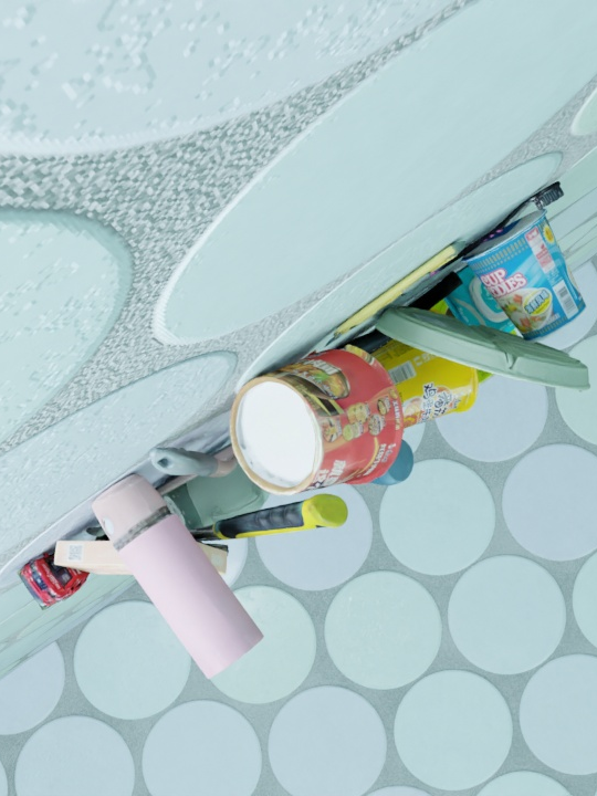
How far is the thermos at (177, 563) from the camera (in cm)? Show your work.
Edges: (111, 485), (235, 662)
Actual span across the line of sight: about 20.4 cm
Span in the image = sqrt((235 - 111)^2 + (662 - 485)^2) = 216 px
Focal length: about 1010 px
Distance = focal length * actual span / span in the image = 1010 * 20.4 / 216 = 95.4 cm
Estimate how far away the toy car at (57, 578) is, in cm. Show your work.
Edges: (42, 606), (79, 570)
Actual span across the line of sight: about 5.5 cm
Span in the image = sqrt((79 - 42)^2 + (606 - 570)^2) = 52 px
Distance = focal length * actual span / span in the image = 1010 * 5.5 / 52 = 106.8 cm
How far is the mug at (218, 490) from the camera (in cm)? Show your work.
Edges: (183, 520), (245, 473)
Actual span across the line of sight: about 9.0 cm
Span in the image = sqrt((245 - 183)^2 + (520 - 473)^2) = 78 px
Distance = focal length * actual span / span in the image = 1010 * 9.0 / 78 = 116.5 cm
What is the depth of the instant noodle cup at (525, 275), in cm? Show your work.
Edges: (504, 228), (563, 326)
Actual span across the line of sight: about 11.5 cm
Span in the image = sqrt((563 - 504)^2 + (326 - 228)^2) = 114 px
Distance = focal length * actual span / span in the image = 1010 * 11.5 / 114 = 101.9 cm
